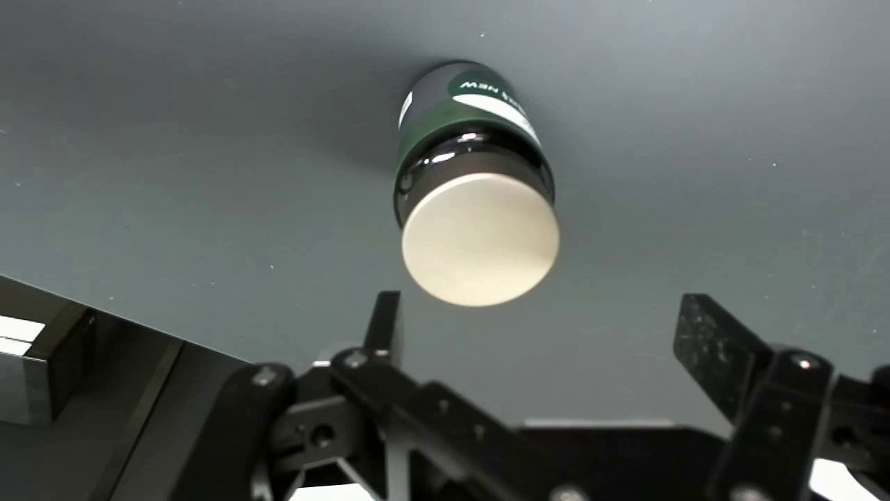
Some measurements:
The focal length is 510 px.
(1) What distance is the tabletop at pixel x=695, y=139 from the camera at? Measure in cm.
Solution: 28.6 centimetres.
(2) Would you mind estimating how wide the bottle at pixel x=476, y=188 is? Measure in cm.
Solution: 6.1 centimetres.
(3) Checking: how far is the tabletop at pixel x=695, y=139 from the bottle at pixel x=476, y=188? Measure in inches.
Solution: 7.2 inches.
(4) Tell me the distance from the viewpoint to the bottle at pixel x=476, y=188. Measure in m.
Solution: 0.165 metres.
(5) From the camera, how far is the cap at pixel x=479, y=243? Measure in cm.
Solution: 17.5 centimetres.
